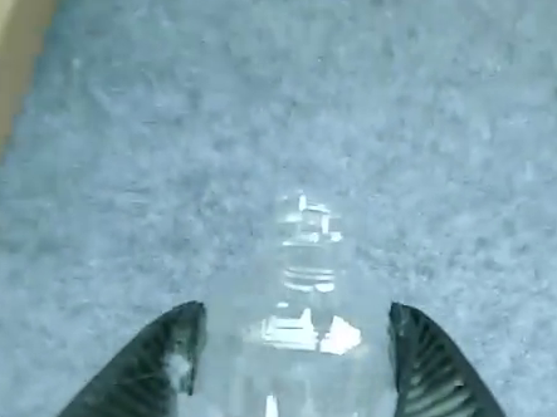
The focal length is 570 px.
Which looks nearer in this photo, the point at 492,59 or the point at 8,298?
the point at 8,298

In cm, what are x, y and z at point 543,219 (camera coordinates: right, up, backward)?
(11.1, -0.4, -23.2)

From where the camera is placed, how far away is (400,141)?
0.734ft

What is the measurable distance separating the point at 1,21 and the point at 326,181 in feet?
0.389

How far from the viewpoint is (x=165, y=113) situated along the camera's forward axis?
0.695 ft

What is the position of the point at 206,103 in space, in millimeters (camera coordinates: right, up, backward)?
(-27, 39, -214)

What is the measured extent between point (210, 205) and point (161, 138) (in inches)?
1.19

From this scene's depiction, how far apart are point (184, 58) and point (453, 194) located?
118 mm

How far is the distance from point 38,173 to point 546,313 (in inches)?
8.13

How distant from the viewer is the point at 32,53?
197mm

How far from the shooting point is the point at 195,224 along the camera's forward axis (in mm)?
214

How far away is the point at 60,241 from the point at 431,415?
0.158 meters

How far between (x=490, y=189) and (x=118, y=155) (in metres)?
0.147

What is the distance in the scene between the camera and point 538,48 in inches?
9.09

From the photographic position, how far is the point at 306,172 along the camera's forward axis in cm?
21.9

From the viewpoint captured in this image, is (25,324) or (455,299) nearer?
(25,324)

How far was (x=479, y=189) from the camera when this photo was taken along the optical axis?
0.748 feet

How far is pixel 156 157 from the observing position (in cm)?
21.2

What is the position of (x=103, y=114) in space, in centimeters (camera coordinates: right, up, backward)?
(-6.3, 3.4, -20.9)

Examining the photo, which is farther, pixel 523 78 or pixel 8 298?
pixel 523 78

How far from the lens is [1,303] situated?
0.205 metres
